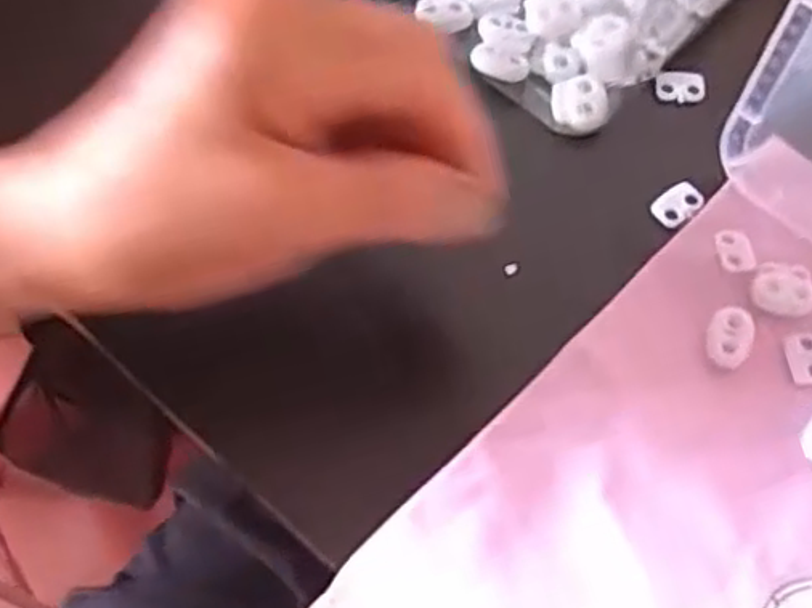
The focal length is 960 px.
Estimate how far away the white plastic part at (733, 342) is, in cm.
32.1
